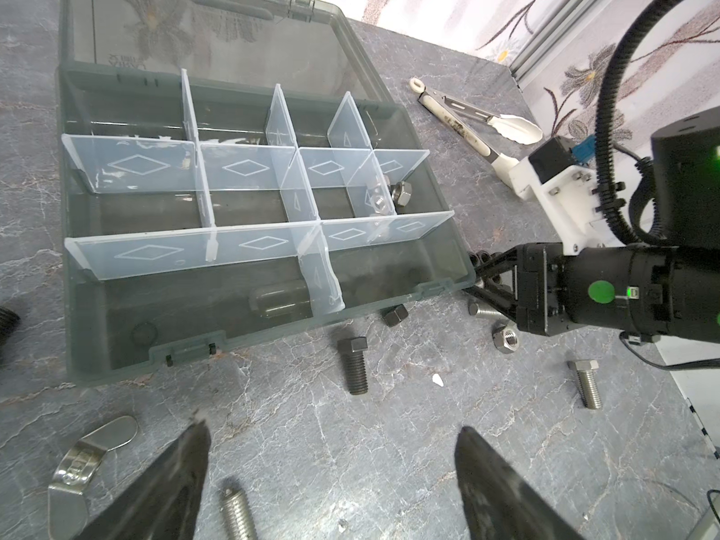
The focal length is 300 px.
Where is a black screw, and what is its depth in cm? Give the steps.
Pixel: (353, 365)
Edges: (350, 338), (358, 394)
Apparent size = √((358 − 350)² + (394 − 338)²) = 57 px
Actual size ≈ 4.1 cm
Depth = focal length × actual size ÷ apparent size = 300 × 4.1 ÷ 57 = 21.6 cm
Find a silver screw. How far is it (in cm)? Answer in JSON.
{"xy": [238, 514], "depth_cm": 17.7}
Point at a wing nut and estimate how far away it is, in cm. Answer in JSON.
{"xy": [82, 467], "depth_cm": 15.7}
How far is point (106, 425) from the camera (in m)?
0.17
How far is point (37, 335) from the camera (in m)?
0.18
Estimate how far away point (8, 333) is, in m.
0.17
